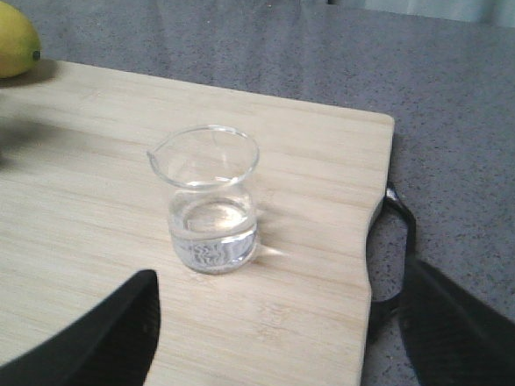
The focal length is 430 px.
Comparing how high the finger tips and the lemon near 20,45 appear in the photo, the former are lower.
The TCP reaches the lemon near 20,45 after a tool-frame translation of 20.8 cm left, 4.9 cm up and 26.9 cm forward.
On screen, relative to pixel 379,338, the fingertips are higher.
